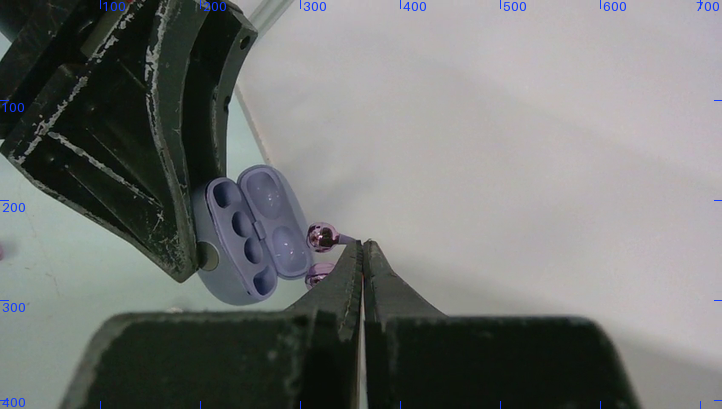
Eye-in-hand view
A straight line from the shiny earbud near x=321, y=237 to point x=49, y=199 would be 46 centimeters long.
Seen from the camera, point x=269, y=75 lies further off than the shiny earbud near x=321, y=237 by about 63 centimeters.
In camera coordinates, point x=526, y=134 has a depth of 53 centimeters.
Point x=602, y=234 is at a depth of 50 centimeters.
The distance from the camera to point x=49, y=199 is 44 centimeters.
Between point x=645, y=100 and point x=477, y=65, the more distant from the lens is point x=477, y=65.
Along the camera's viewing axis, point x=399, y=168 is 64 centimeters out.
